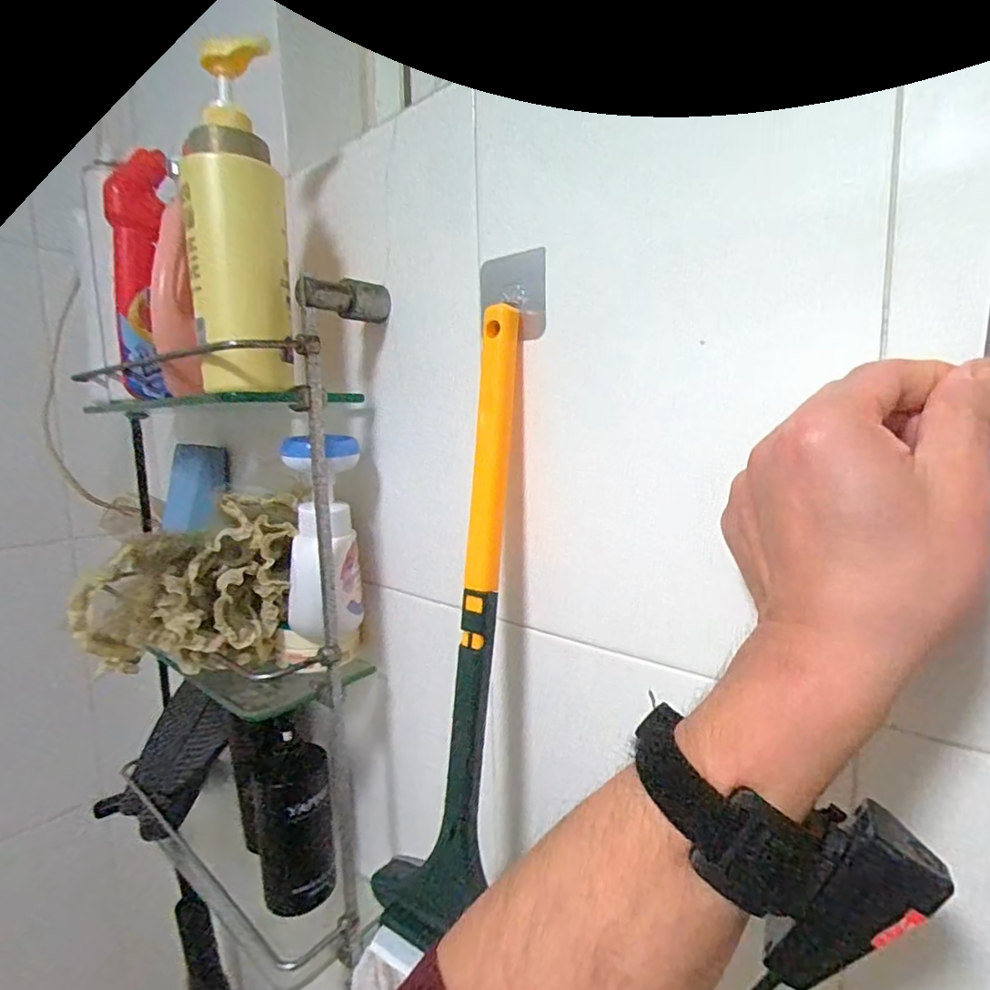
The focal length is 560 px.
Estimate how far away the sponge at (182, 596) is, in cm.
49.9
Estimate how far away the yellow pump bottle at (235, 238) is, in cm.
42.9
